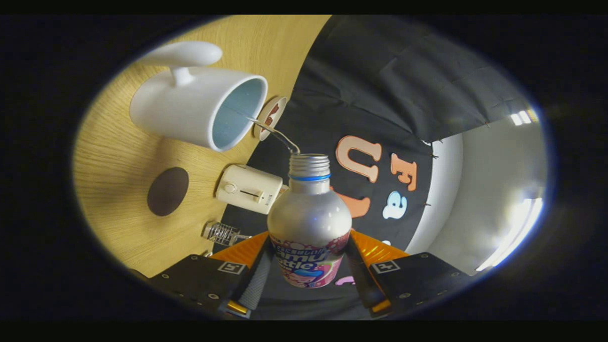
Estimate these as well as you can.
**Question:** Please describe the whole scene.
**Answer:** A fisheye view shows a gripper with black and orange jaws around a silver bottle with a colourful label. To the left, a white mug with a pale blue-green inside is tipped on its side near a wood-grain surface, with a dark round disc and a small cream-coloured object nearby. Behind the bottle is a dark cloth with colourful letters on it, and a pale, shiny surface is at the right.

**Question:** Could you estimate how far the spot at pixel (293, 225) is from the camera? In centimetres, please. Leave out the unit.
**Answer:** 9.9

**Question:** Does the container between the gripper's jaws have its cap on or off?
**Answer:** Cap off

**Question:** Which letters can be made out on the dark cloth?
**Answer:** U, J, F and a

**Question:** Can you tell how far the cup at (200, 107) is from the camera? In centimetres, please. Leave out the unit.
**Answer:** 7.1

